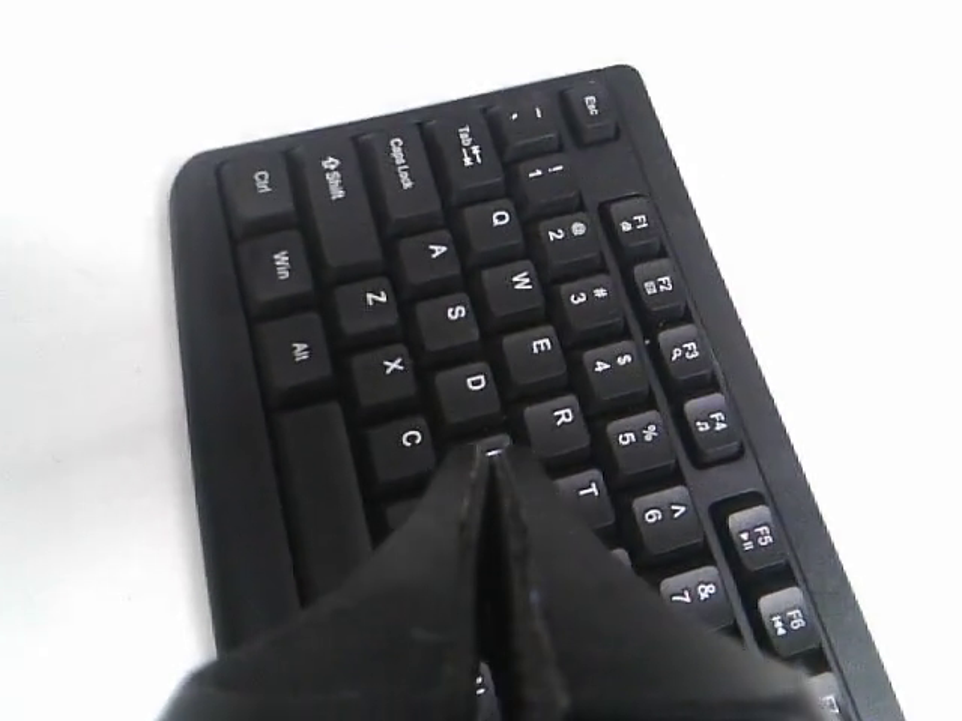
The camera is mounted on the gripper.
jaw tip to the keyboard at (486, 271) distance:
90 mm.
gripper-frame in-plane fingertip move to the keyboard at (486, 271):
1 mm to the right and 20 mm up.
